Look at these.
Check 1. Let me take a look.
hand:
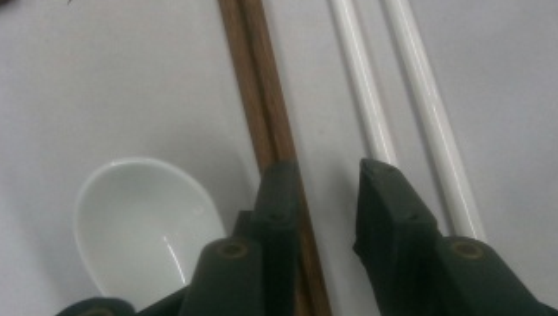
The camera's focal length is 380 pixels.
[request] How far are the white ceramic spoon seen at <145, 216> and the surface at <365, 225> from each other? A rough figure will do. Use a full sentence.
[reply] The white ceramic spoon seen at <145, 216> and the surface at <365, 225> are 62 millimeters apart.
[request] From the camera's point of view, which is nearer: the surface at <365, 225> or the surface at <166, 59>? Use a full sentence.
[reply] In the comparison between the surface at <365, 225> and the surface at <166, 59>, the closer to the camera is the surface at <365, 225>.
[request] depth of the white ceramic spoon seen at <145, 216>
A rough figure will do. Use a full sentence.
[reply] By my estimate, the white ceramic spoon seen at <145, 216> is 108 millimeters from the camera.
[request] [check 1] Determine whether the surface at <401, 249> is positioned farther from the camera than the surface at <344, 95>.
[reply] No
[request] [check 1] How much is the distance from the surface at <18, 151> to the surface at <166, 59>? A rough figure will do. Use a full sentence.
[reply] The real-world distance between the surface at <18, 151> and the surface at <166, 59> is approximately 59 millimeters.
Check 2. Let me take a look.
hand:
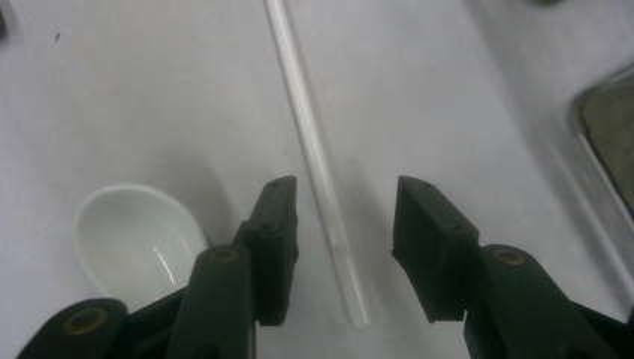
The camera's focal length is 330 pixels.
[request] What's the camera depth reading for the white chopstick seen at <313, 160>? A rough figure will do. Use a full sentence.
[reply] From where the picture was taken, the white chopstick seen at <313, 160> is about 127 millimeters away.
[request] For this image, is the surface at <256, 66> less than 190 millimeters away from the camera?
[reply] Yes
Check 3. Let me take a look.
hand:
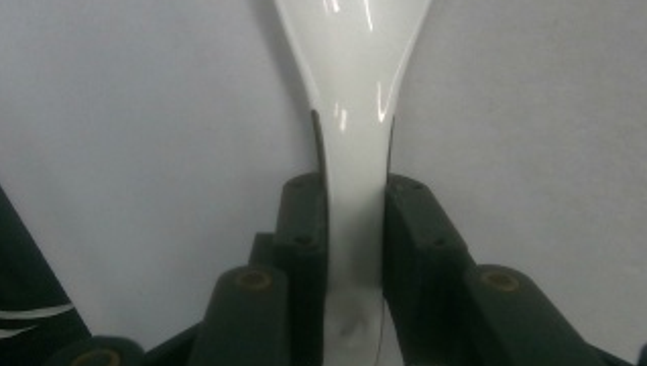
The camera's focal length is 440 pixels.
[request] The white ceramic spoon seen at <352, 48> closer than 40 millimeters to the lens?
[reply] No
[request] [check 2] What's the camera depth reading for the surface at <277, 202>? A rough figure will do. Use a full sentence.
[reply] The distance between the lens and the surface at <277, 202> is 84 millimeters.
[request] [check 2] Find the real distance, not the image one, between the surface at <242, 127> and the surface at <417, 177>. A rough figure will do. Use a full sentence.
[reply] The surface at <242, 127> and the surface at <417, 177> sit about 71 millimeters from each other.
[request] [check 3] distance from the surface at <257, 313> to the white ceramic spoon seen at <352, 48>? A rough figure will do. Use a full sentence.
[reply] Measured in 3D, the distance from the surface at <257, 313> to the white ceramic spoon seen at <352, 48> is 50 millimeters.
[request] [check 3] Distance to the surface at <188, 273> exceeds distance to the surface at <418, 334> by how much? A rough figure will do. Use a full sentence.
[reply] The extra depth of the surface at <188, 273> over the surface at <418, 334> is 38 millimeters.
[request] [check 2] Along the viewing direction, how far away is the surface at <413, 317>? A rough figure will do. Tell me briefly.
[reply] The surface at <413, 317> is at a depth of 131 millimeters.
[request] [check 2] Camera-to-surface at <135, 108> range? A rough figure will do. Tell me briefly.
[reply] The surface at <135, 108> is at a depth of 124 millimeters.
